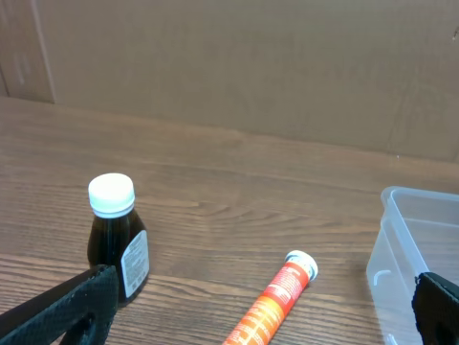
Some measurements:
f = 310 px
Input: Of the gripper's right or left sides in the wrist camera view, which one lacks the white cap @ <112, 188>?
Output: Right.
Input: Which side of the frame, right or left, would you cut away to lose the orange tube while keeping the white cap @ <112, 188>?
Output: Right.
Input: With a dark bar growing down from the image's top, would the orange tube stay uncovered longer than the white cap @ <112, 188>?
Output: Yes.
